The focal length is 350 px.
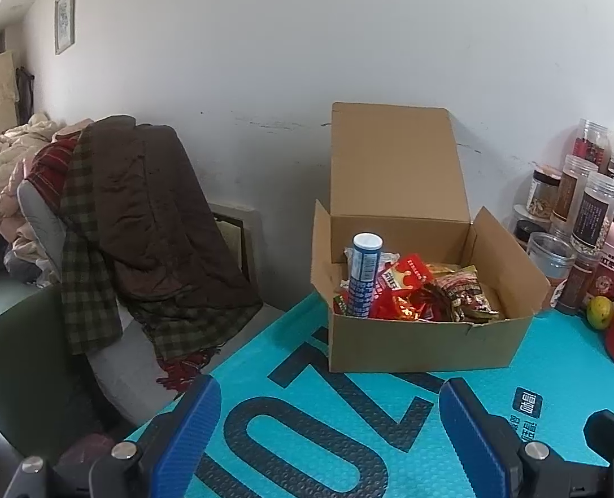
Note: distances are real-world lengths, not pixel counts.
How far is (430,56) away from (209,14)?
24.56 inches

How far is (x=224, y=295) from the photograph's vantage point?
898 millimetres

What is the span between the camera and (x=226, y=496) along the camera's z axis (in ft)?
0.78

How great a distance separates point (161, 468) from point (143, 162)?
807 millimetres

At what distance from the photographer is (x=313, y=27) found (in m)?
0.66

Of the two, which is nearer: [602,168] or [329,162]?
[602,168]

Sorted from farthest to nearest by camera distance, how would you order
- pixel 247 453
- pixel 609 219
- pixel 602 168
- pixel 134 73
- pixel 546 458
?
pixel 134 73, pixel 602 168, pixel 609 219, pixel 247 453, pixel 546 458

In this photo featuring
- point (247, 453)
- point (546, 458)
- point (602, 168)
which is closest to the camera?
point (546, 458)

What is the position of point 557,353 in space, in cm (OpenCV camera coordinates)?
(34.8, 13.7, 37.2)

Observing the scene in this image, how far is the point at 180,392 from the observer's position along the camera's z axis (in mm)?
663

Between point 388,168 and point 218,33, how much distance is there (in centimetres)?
64.7

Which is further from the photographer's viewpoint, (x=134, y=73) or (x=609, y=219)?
(x=134, y=73)

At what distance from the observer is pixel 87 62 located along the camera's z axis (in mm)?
1209

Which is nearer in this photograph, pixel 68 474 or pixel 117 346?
pixel 68 474

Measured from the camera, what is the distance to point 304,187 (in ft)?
2.87

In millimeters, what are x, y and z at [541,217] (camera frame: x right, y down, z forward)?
(421, -69, 523)

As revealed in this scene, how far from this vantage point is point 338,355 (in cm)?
35.5

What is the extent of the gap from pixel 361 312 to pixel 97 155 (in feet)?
2.14

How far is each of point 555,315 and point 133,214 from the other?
850mm

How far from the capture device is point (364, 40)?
620 mm

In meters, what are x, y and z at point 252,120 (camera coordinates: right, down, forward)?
(-0.145, -0.342, 0.870)

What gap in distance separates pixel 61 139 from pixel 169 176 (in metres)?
0.30

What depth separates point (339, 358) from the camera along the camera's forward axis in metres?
0.36
